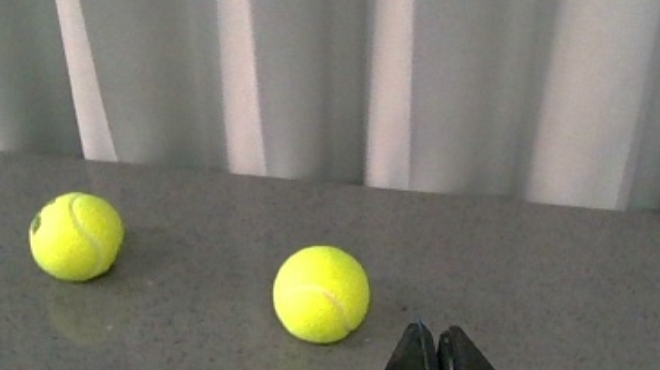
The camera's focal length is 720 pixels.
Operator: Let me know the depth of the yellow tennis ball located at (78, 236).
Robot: Looking through the camera, the yellow tennis ball located at (78, 236) is about 20.9 inches away.
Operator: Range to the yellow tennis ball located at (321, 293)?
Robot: The camera sees the yellow tennis ball located at (321, 293) at a depth of 19.0 inches.
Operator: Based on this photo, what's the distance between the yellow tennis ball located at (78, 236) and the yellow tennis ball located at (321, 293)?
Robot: Measured in 3D, the distance from the yellow tennis ball located at (78, 236) to the yellow tennis ball located at (321, 293) is 7.6 inches.
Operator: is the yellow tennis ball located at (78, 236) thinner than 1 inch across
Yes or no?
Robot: No.
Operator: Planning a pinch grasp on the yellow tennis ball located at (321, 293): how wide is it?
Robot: Measured across, the yellow tennis ball located at (321, 293) comes to 2.6 inches.
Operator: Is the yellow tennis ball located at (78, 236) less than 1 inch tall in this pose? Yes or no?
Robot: No.
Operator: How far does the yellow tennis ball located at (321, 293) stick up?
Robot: The yellow tennis ball located at (321, 293) stands 2.4 inches high.
